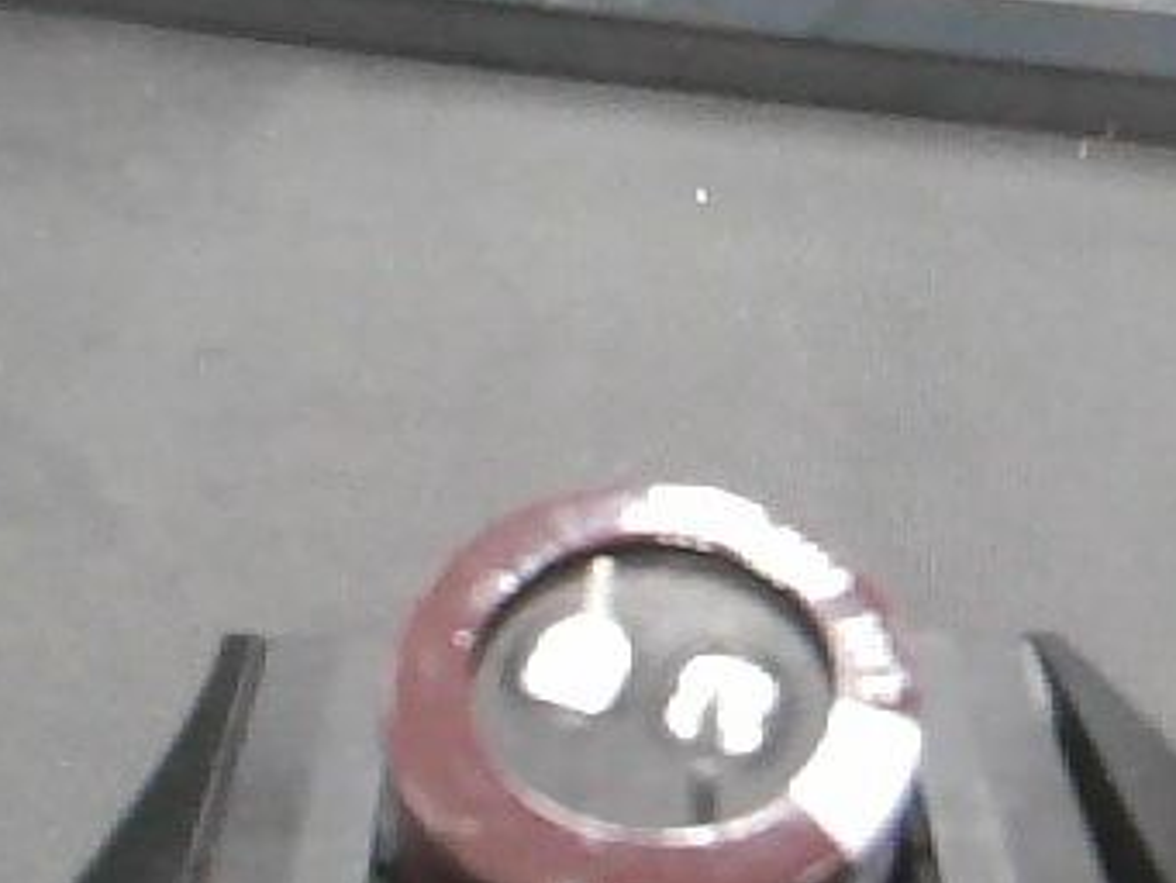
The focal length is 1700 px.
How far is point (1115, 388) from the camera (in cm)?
73.7
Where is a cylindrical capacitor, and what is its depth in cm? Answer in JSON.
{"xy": [653, 715], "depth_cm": 9.4}
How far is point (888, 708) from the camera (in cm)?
9.4
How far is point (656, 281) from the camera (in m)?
0.80
